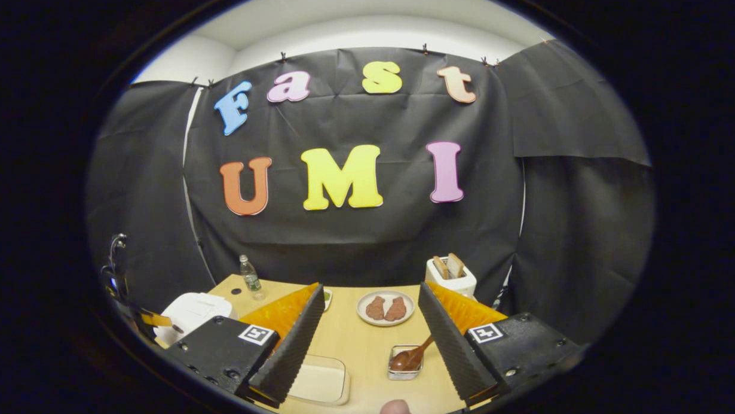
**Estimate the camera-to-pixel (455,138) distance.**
80.2 cm

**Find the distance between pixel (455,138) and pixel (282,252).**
104.8 cm

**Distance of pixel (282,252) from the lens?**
84.3 cm

